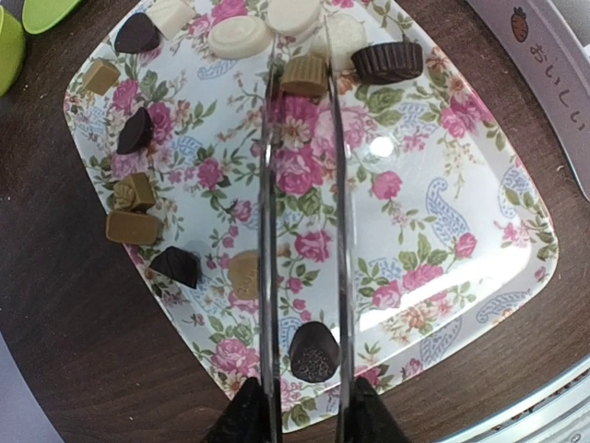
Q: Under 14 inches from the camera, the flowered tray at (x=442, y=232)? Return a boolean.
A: True
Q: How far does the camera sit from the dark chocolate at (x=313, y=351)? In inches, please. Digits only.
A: 6
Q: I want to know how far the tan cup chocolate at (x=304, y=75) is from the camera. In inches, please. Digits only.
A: 5
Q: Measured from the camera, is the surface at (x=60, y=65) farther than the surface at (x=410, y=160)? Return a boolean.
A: True
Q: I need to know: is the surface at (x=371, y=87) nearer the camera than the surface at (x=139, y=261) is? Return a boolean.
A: True
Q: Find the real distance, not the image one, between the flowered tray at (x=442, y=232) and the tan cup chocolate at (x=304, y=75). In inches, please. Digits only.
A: 4
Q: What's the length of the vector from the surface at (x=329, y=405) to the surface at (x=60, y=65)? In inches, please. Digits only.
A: 14
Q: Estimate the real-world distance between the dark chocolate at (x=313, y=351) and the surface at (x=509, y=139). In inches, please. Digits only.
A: 6
